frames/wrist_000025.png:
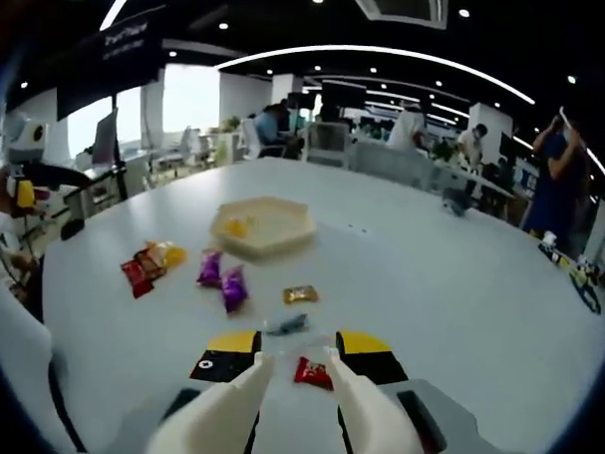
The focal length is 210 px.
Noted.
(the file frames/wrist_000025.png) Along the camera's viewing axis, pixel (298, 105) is 3494 millimetres out.
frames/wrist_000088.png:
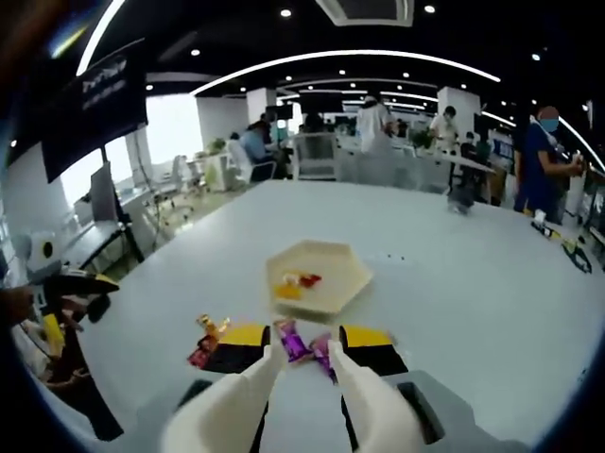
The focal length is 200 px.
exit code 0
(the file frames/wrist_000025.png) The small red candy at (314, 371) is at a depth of 170 millimetres.
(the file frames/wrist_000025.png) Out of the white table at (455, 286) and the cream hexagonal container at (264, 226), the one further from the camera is the cream hexagonal container.
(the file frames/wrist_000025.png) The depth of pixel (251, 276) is 301 millimetres.
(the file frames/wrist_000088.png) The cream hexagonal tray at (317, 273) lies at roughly 414 millimetres from the camera.
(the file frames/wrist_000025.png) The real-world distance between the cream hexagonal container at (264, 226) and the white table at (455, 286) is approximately 394 millimetres.
